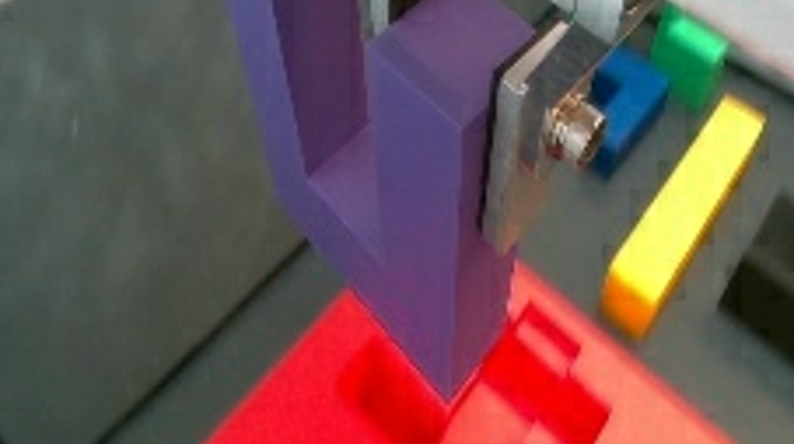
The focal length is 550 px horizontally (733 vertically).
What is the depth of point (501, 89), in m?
0.114
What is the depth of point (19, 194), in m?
0.343
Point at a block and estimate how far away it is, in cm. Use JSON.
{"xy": [652, 260], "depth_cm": 39.8}
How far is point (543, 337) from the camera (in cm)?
36.1
